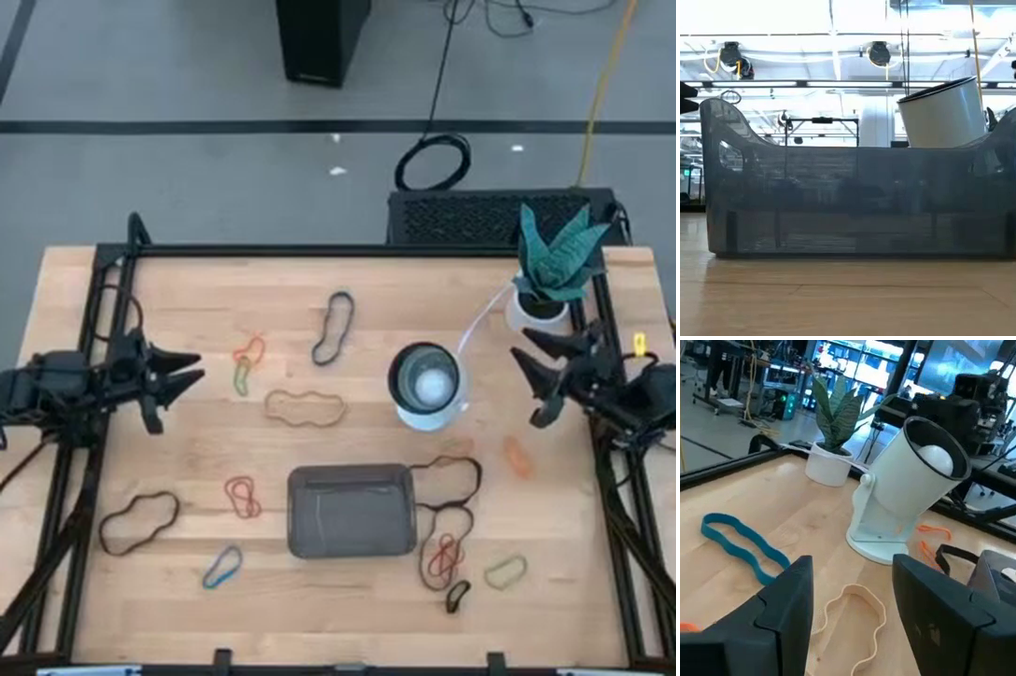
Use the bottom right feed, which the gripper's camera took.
Is point (x=823, y=468) at less than 2 m from the camera? Answer yes or no. -> Yes
Do you think point (x=752, y=369) or point (x=893, y=627) is closer to the camera? -> Point (x=893, y=627)
which is deeper point (x=907, y=482) or point (x=980, y=469) -> Point (x=980, y=469)
If I drew a straight line from point (x=752, y=369) to point (x=893, y=627), how long would it be in m? -> 4.454 m
Point (x=991, y=481) is how far from the camera in m? -> 1.153 m
